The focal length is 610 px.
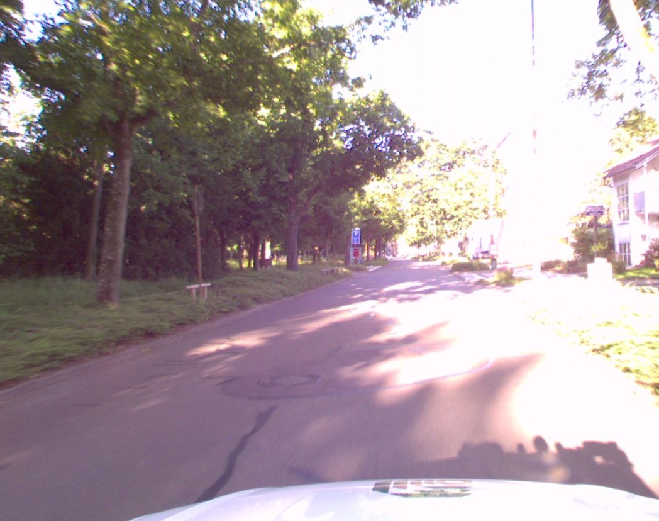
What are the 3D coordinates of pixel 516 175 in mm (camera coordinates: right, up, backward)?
(21918, 9781, -68026)

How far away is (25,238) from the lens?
24.6 meters

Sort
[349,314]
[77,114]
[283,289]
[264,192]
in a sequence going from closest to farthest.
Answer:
[77,114]
[349,314]
[283,289]
[264,192]

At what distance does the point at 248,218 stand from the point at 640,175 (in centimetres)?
2219

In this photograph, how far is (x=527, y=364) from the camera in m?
8.00

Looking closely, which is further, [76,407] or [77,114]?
[77,114]

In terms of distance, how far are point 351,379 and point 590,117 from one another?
10441mm

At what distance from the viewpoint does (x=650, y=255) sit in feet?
84.3

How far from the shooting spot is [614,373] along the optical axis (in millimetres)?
6593

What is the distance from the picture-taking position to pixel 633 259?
31.4m

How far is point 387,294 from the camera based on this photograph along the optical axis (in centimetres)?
2187

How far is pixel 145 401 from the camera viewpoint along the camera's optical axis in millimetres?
7079

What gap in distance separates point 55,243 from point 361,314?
16.2 metres

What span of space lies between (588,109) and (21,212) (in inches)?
824

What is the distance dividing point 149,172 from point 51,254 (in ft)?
16.7

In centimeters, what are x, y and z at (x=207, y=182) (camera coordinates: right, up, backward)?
(-596, 397, -3238)

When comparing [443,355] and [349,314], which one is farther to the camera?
[349,314]

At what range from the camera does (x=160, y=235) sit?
27913mm

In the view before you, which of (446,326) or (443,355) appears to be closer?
(443,355)

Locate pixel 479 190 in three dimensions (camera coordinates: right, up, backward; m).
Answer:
(11.55, 5.25, -44.94)

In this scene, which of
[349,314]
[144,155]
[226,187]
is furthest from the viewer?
[226,187]

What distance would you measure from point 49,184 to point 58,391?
824 inches

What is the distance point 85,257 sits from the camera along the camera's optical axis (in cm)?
2786
